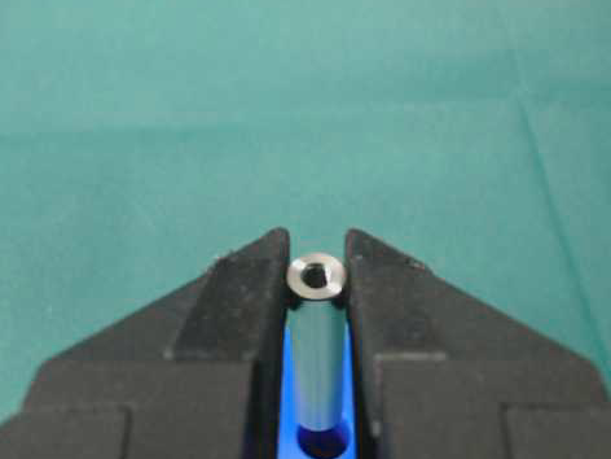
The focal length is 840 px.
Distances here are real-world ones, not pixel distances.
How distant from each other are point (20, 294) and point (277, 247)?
0.177m

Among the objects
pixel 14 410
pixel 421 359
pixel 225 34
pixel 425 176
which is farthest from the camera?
pixel 225 34

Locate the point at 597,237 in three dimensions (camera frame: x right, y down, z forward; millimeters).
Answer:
(105, 3, 301)

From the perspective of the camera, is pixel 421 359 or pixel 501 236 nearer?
pixel 421 359

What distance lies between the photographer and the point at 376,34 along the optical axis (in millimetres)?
365

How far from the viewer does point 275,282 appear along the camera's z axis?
125mm

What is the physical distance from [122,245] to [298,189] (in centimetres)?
6.7

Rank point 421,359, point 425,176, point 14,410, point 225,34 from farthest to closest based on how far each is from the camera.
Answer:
point 225,34, point 425,176, point 14,410, point 421,359

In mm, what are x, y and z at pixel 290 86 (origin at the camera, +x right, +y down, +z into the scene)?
(-6, -59, 347)

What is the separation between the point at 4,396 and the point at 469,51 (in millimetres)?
228

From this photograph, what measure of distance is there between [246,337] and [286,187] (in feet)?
0.703

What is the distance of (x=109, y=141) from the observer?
33.0 cm

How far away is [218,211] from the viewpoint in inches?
12.19

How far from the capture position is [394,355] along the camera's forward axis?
0.319 feet

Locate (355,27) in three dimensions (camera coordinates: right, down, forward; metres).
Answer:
(0.022, -0.088, 0.368)

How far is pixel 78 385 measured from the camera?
3.51 inches

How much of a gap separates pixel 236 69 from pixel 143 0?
0.205ft

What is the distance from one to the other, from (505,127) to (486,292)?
78 mm

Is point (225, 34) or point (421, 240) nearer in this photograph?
point (421, 240)

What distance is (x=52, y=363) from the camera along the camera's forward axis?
3.79 inches

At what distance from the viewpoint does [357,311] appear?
121 millimetres

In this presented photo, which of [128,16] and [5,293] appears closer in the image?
[5,293]

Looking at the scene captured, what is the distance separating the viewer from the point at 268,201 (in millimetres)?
312
